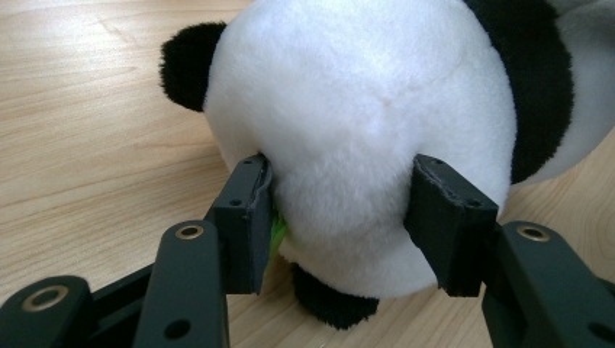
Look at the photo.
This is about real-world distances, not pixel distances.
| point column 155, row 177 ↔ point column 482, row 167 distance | 14.5 centimeters |
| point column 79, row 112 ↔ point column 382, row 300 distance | 18.2 centimeters |
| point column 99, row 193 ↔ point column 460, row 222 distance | 14.6 centimeters |
